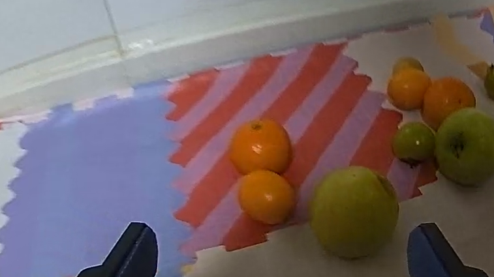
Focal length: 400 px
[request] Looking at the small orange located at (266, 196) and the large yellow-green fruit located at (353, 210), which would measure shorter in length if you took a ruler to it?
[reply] the small orange
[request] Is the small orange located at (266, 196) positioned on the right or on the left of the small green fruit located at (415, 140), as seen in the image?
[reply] left
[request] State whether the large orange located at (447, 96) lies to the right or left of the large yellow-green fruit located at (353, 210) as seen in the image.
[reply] right
